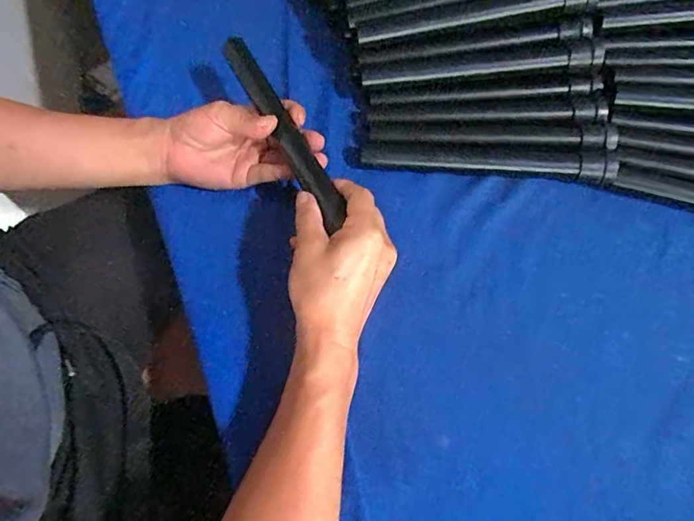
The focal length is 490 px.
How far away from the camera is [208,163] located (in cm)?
45.9

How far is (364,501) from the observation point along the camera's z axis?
358 millimetres

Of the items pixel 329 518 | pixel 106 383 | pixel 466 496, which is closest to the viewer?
pixel 329 518

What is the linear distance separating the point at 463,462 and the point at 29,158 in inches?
17.45

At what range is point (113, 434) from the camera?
1.511 feet

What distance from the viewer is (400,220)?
467 millimetres

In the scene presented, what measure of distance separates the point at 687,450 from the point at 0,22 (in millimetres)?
1554

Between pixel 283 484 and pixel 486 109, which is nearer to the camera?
pixel 283 484

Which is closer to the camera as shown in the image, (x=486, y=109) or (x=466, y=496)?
(x=466, y=496)

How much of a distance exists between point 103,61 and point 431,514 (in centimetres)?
136.1

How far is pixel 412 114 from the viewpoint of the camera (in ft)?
1.671

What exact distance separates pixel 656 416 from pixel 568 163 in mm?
239

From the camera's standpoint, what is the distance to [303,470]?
305mm

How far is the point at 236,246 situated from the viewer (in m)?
0.474

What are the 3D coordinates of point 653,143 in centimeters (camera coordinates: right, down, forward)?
(31.0, -11.8, 49.3)

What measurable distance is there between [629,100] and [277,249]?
390 mm

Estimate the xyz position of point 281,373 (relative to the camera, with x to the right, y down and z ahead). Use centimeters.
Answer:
(-5.8, 10.1, 43.6)

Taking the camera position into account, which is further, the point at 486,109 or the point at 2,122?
the point at 486,109

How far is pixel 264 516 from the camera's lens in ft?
0.979

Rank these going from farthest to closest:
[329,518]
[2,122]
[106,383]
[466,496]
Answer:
[106,383], [2,122], [466,496], [329,518]

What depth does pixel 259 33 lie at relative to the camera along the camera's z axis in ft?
1.975

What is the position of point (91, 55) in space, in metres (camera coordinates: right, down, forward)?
(-0.669, -0.537, 1.280)

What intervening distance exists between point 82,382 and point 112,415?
0.044 metres
